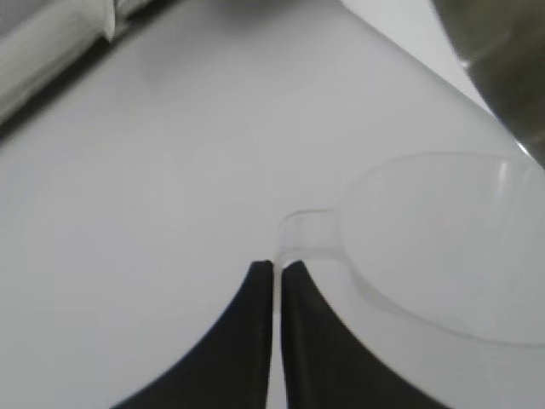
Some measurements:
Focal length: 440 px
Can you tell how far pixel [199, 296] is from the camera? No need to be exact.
Somewhere near 20 inches.
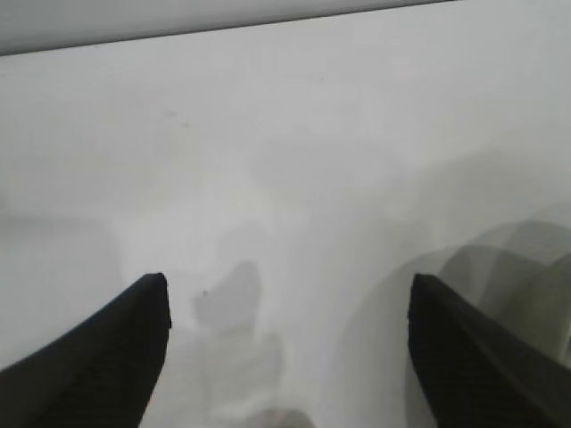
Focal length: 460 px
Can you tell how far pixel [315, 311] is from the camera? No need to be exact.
Somewhere near 10 inches.
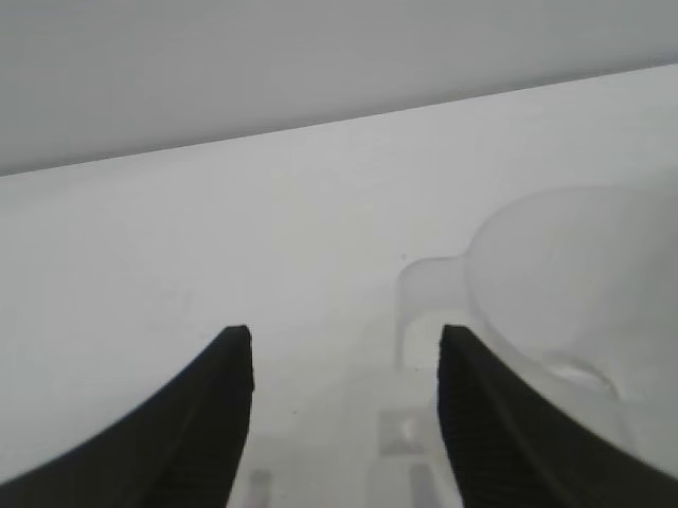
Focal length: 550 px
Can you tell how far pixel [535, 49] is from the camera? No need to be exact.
Somewhere near 15 inches.
